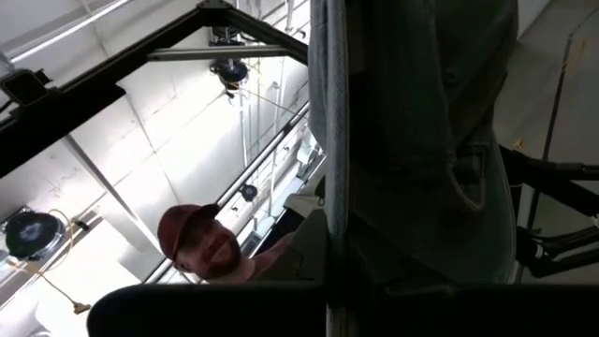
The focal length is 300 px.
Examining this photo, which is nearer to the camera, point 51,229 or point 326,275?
point 326,275

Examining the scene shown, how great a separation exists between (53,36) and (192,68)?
1185mm

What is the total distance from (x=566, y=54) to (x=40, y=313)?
5.84 metres

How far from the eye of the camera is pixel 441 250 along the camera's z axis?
141 millimetres

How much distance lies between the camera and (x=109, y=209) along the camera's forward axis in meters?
2.49

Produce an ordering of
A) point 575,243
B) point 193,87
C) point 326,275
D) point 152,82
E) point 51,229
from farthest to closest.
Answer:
point 193,87, point 152,82, point 51,229, point 575,243, point 326,275

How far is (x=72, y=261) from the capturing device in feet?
7.47

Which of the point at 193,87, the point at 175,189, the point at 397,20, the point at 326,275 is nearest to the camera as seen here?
the point at 326,275

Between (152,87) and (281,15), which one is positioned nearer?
(152,87)

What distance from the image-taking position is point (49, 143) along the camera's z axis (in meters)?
0.49

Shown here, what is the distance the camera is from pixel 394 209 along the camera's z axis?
0.13 meters

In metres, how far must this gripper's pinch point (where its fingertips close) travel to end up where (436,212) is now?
0.06

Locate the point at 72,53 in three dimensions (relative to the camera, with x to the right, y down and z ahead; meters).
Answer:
(-1.290, -0.659, 1.681)

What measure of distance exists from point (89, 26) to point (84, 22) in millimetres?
109

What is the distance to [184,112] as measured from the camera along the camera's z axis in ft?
9.17

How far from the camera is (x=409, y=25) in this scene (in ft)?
0.37

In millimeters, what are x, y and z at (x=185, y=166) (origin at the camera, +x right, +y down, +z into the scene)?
(-1207, -46, 3153)

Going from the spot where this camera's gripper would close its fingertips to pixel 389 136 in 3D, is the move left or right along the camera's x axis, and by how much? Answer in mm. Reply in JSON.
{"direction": "right", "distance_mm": 27}

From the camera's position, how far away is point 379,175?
132 millimetres

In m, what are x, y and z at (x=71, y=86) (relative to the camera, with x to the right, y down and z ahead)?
(-0.389, -0.142, 0.505)

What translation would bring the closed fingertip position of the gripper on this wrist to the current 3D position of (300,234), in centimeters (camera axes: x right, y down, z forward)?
(-1.1, -0.1, -2.7)

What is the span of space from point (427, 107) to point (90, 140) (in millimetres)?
2531

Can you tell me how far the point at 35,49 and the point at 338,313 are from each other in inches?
79.30

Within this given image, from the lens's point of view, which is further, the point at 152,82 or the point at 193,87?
the point at 193,87

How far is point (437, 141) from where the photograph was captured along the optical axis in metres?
0.13

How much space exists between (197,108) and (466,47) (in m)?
3.04

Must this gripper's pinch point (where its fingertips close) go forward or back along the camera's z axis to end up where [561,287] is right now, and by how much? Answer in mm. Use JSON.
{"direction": "back", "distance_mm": 73}
